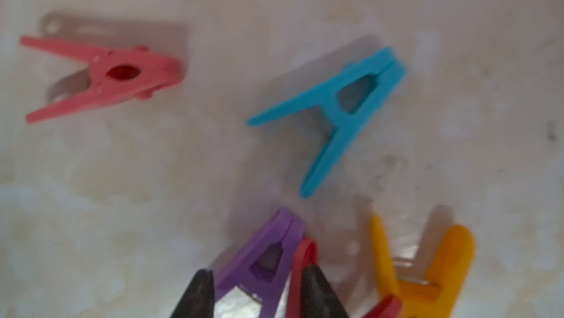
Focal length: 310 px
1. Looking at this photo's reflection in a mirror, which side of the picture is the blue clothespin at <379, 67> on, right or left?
Left
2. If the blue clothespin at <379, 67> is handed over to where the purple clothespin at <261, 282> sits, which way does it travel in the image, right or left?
Left
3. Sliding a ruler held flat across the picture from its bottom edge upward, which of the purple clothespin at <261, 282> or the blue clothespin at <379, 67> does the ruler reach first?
The purple clothespin
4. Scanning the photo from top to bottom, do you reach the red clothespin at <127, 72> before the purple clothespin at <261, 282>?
Yes
